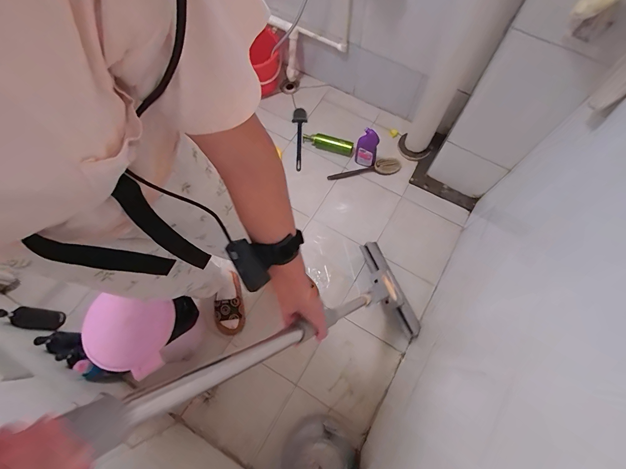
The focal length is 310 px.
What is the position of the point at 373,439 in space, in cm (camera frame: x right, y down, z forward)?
(21.5, 72.0, 107.5)

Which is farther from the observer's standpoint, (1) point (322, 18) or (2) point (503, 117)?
(1) point (322, 18)

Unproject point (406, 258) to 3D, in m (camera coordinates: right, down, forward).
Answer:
(0.411, 0.105, 1.319)

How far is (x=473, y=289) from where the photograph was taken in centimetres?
118.3

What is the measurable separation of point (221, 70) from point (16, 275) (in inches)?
63.23

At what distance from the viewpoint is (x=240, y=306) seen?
124.1cm

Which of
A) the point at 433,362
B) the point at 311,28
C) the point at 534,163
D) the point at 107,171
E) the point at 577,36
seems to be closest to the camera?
the point at 107,171

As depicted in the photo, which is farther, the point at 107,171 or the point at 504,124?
the point at 504,124

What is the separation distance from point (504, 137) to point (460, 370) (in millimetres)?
870

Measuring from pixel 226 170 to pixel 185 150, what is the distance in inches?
5.98

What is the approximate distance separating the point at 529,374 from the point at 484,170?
2.502 feet

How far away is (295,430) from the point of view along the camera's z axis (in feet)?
3.282

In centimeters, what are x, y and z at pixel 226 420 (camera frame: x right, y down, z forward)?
(-30.1, 66.3, 112.2)

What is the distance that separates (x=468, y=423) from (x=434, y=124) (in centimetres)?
119.0

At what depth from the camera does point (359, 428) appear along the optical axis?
3.649ft

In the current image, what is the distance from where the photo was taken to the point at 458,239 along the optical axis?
1.288 m

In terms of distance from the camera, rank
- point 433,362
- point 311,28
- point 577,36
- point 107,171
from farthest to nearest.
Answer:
point 311,28 → point 433,362 → point 577,36 → point 107,171

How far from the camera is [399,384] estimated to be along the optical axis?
1175 millimetres

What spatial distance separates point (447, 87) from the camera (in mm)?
1241

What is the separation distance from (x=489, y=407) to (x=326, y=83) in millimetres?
1569

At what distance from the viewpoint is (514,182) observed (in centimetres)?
112.1

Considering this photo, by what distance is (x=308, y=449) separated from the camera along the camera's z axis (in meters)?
0.935
